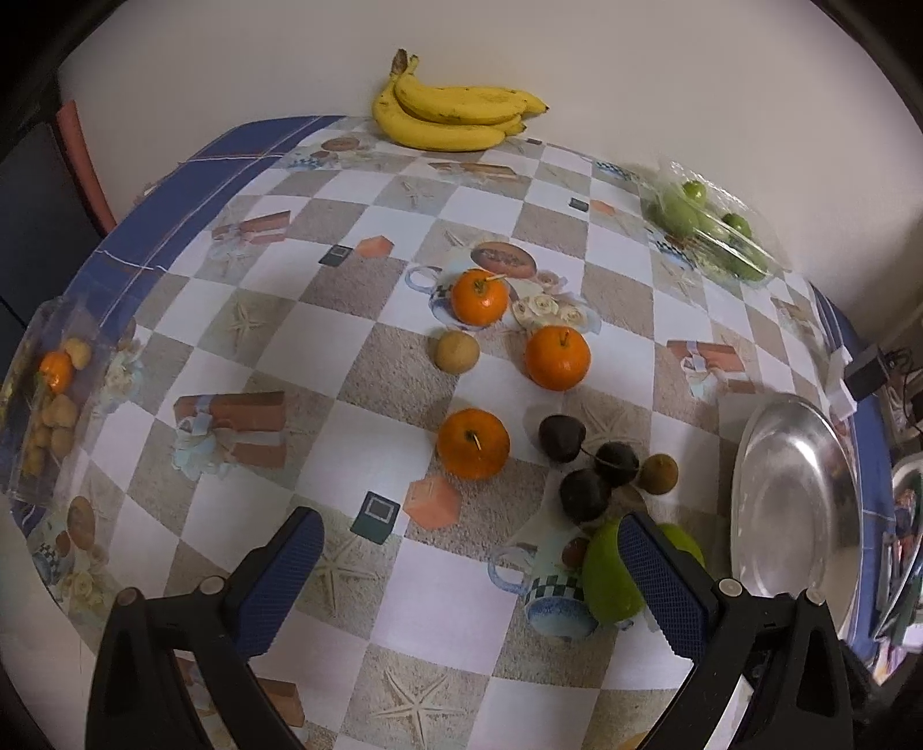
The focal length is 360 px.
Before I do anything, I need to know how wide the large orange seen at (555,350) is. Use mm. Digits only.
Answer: 39
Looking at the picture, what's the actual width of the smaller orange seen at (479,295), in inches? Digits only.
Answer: 1.4
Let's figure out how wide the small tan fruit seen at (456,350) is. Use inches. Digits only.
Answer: 1.0
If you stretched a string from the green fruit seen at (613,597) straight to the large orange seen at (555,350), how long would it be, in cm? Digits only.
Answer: 13.7
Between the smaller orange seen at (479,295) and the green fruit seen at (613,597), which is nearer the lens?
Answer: green fruit
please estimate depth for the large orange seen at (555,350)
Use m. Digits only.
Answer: 0.196
